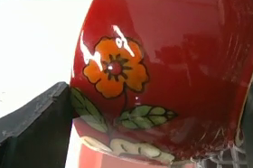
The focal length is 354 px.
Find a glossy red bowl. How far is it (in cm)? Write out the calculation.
Pixel: (172, 53)
Edge pixels: (84, 21), (247, 92)
Size in the image = sqrt((247 - 84)^2 + (92 - 21)^2) = 178 px
Physical size: about 6.8 cm
Depth = focal length * physical size / size in the image = 354 * 6.8 / 178 = 13.5 cm
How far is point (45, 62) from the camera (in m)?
0.588
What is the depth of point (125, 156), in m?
0.154
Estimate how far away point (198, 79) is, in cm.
12.8
